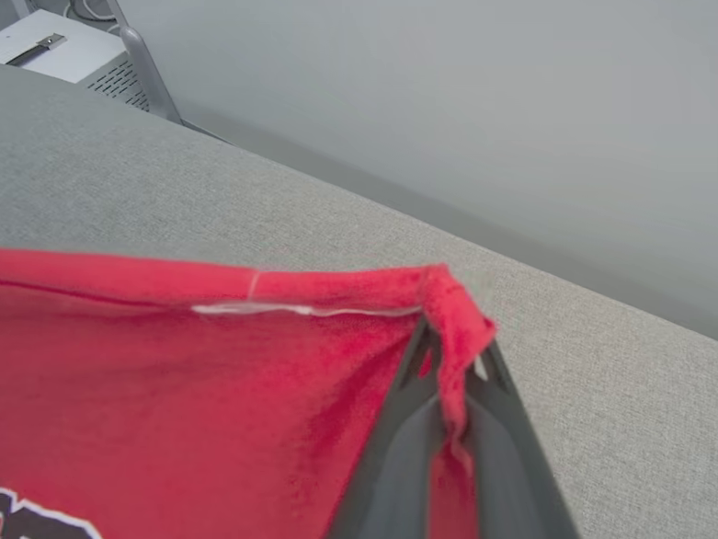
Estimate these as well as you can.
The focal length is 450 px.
The surface at x=494, y=157 lies at roughly 498 mm from the camera.
Seen from the camera, the surface at x=611, y=463 lies at a depth of 259 mm.
The distance from the surface at x=494, y=157 to the surface at x=505, y=74 is 103 mm.
Relative to the camera, the surface at x=258, y=17 sits at a depth of 566 mm.
Between the surface at x=505, y=74 and the surface at x=673, y=140, the object deeper in the scene is the surface at x=505, y=74.
The range from the camera to the surface at x=220, y=39 is 643 mm.
The estimated depth of the surface at x=665, y=444 from the camera is 263 mm.
